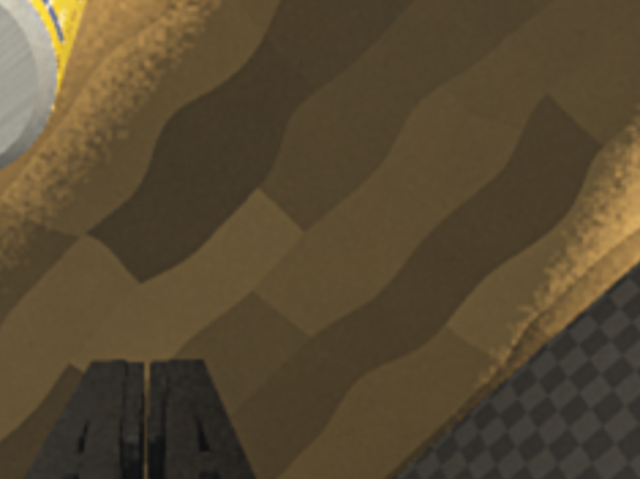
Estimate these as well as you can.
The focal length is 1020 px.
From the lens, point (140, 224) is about 38 cm away.
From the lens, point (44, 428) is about 41 cm away.
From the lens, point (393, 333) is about 42 cm away.
